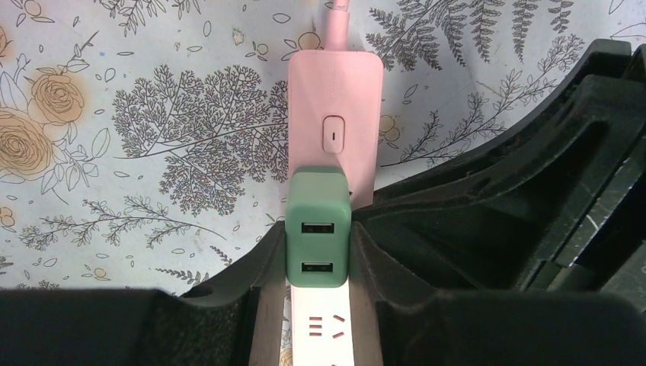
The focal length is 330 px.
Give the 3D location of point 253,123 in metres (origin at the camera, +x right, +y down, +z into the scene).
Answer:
(-0.040, -0.036, 0.184)

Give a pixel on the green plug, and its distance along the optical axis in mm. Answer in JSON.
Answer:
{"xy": [318, 221], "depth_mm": 125}

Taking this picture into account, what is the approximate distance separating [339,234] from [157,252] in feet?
0.486

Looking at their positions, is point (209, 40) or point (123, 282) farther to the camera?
point (123, 282)

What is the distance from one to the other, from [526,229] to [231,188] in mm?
154

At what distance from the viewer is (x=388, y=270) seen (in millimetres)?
90

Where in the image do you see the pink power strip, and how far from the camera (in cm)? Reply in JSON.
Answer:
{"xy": [336, 100], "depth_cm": 15.2}

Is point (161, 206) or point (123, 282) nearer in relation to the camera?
point (161, 206)

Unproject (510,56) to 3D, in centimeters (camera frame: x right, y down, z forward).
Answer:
(9.8, -6.9, 17.2)

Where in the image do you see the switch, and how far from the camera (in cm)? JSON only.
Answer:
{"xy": [334, 133], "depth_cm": 15.7}

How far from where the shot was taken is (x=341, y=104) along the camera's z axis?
0.153 meters

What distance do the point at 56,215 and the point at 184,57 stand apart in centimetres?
13.3

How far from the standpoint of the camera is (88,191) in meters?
0.199

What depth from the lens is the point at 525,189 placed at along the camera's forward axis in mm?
96

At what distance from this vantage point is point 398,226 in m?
0.146

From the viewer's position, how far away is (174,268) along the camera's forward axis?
0.220 meters

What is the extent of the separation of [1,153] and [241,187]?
14.0cm

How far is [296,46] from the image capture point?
0.170m

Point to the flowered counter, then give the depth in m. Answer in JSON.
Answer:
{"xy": [152, 114], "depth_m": 0.182}

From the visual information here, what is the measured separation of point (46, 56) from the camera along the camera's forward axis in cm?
17.0

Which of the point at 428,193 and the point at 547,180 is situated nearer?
the point at 547,180
